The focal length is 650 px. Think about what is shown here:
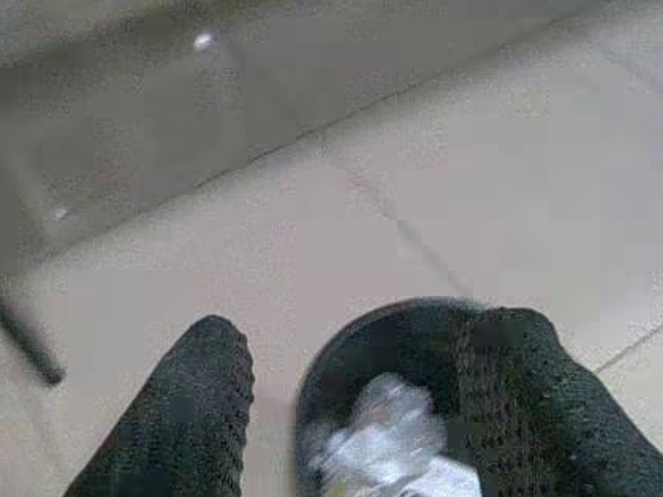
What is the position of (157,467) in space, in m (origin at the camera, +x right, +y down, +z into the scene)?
(-0.018, 0.022, 0.064)

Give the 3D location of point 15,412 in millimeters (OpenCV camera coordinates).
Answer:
(-374, 193, 732)

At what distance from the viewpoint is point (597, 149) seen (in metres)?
0.999

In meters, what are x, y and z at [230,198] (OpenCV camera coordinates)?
(-0.146, -0.071, 0.930)

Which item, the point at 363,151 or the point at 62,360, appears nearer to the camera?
the point at 62,360

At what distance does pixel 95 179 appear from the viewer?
942 millimetres

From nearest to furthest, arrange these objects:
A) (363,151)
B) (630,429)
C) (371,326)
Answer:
(630,429) → (371,326) → (363,151)

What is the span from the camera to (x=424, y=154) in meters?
0.988

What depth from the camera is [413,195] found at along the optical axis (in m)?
0.942

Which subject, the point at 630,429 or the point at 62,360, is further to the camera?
the point at 62,360

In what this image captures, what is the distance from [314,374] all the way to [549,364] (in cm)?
48.2

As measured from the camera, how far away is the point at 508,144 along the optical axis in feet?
3.285

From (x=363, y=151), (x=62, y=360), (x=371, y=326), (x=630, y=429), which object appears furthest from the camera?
(x=363, y=151)

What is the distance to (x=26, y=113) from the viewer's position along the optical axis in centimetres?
101.9

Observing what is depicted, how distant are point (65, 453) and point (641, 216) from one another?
821 millimetres

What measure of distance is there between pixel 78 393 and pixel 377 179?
19.85 inches

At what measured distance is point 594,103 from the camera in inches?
41.56

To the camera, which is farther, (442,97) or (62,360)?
(442,97)

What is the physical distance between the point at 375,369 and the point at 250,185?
413 millimetres

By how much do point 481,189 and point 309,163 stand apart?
0.834ft

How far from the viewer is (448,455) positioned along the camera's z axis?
2.129 ft

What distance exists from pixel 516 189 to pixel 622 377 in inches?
11.93

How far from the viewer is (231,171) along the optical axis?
957 millimetres
